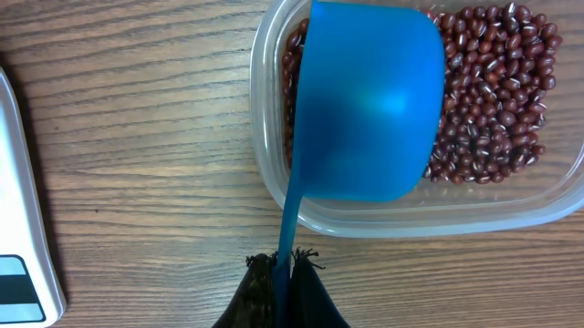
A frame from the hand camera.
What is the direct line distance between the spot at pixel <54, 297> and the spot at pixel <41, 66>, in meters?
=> 0.151 m
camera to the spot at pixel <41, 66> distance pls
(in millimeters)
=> 178 mm
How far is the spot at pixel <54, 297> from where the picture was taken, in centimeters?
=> 19.7 cm
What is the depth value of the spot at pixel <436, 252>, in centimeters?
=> 22.0 cm
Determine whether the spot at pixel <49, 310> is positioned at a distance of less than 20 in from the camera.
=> yes
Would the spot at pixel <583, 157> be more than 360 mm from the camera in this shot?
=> no
